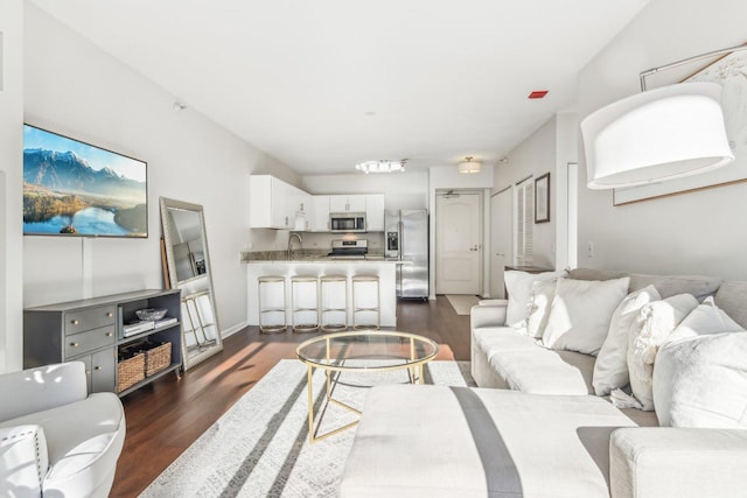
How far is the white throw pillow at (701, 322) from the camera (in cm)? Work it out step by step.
Edge pixels: (667, 341), (744, 329)
Real size ~ 28.0 cm
Apparent size = sqrt((744 - 667)**2 + (341 - 329)**2) = 78 px
Focal length ~ 360 px
Distance = focal length * real size / apparent size = 360 * 28.0 / 78 = 129.2 cm
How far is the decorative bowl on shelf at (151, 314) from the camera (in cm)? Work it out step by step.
Edge pixels: (134, 312), (167, 312)
Real size ~ 25.5 cm
Apparent size = 167 - 134 = 33 px
Distance = focal length * real size / apparent size = 360 * 25.5 / 33 = 278.2 cm
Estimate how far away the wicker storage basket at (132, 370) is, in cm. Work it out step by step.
Edge pixels: (142, 353), (118, 392)
Real size ~ 32.2 cm
Apparent size = sqrt((142 - 118)**2 + (392 - 353)**2) = 46 px
Distance = focal length * real size / apparent size = 360 * 32.2 / 46 = 252.0 cm
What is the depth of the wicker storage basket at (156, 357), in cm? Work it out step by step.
Edge pixels: (170, 342), (146, 376)
Real size ~ 32.8 cm
Apparent size = sqrt((170 - 146)**2 + (376 - 342)**2) = 42 px
Distance = focal length * real size / apparent size = 360 * 32.8 / 42 = 281.1 cm
